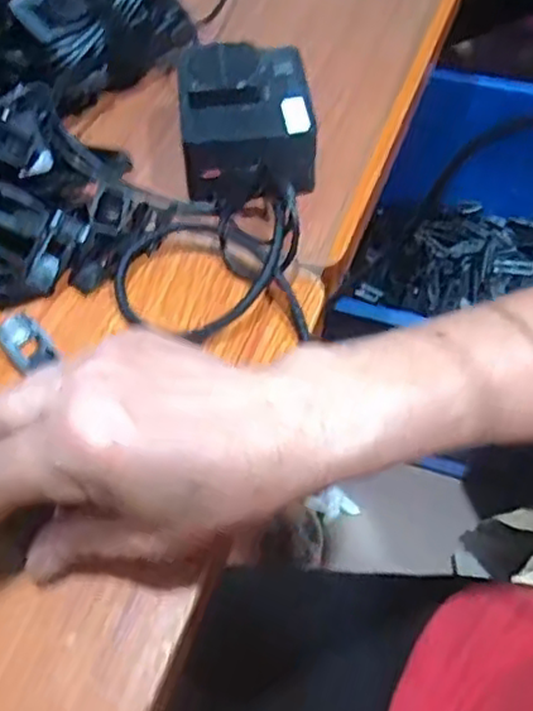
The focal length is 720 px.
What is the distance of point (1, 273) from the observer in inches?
14.09

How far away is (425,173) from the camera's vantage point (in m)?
1.03

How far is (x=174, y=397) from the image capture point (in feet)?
0.81

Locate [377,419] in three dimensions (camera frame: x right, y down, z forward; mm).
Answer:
(40, 23, 263)

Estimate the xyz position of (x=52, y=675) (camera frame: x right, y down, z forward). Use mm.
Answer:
(-80, 118, 274)

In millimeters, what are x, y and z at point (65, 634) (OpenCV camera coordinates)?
(-77, 106, 280)

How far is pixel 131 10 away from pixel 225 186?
5.55 inches

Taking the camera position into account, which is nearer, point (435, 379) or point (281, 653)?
point (435, 379)

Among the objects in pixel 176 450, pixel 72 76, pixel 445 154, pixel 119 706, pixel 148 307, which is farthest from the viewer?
pixel 445 154

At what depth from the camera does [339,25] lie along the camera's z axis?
2.094 feet

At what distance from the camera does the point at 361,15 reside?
0.62 meters

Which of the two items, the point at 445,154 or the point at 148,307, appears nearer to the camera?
the point at 148,307

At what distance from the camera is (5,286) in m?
0.35

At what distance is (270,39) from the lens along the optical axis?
71.4 centimetres

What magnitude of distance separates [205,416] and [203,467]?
17 mm

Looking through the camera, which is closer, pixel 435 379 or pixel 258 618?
pixel 435 379

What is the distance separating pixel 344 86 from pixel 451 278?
388 mm

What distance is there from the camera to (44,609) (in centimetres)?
28.5

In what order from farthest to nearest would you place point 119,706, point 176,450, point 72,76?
1. point 72,76
2. point 119,706
3. point 176,450

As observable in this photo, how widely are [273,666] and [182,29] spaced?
1.267 feet

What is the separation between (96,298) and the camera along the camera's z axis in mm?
365

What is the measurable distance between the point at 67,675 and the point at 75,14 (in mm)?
353

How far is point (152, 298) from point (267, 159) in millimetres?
95
